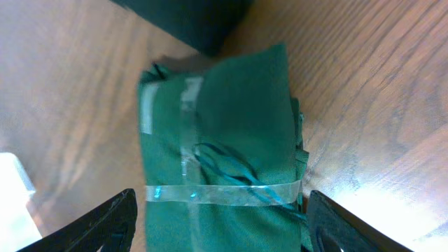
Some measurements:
* **fingertip-to-green cloth seen at [249, 115] lateral offset:** Right by 1.6 cm
* **the green cloth seen at [249, 115] forward separation from the gripper tips along the approach axis:** 5.4 cm
